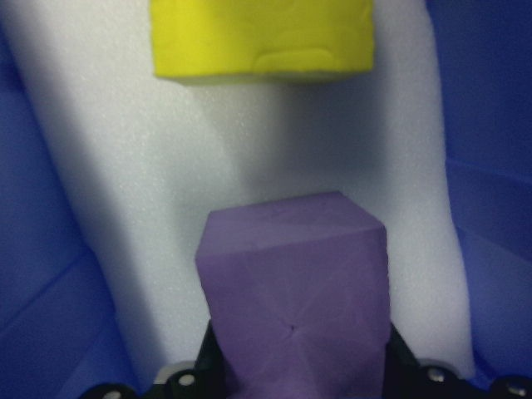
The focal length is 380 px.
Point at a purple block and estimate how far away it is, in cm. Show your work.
Location: (293, 269)
Edges: (208, 302), (388, 293)
Size in the image = sqrt((388 - 208)^2 + (302 - 293)^2) = 180 px
Real size: about 5.8 cm
Depth = focal length * real size / size in the image = 380 * 5.8 / 180 = 12.2 cm
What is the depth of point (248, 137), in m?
0.180
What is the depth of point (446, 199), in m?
0.190
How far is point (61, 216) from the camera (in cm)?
17.2
